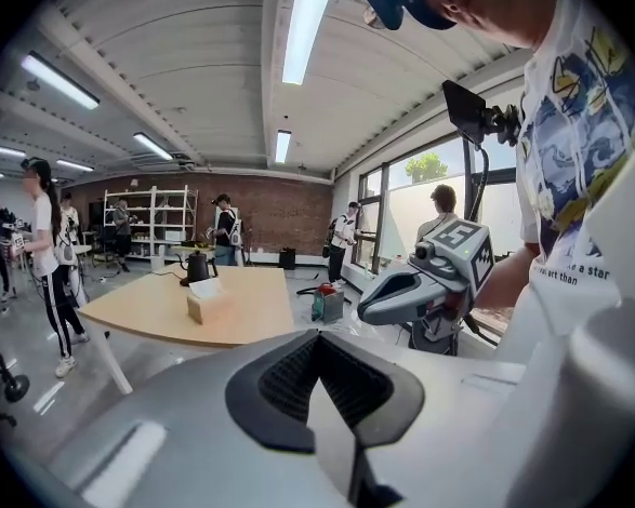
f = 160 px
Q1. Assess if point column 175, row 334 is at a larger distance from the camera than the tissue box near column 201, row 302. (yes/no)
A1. no

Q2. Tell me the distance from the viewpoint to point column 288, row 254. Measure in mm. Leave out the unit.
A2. 4329

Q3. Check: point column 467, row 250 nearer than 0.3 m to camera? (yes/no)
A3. yes

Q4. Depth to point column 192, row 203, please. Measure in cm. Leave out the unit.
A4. 365.1

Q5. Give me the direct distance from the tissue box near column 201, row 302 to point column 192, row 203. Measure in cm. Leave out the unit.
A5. 455.2

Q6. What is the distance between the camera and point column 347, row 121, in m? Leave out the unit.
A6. 2.146

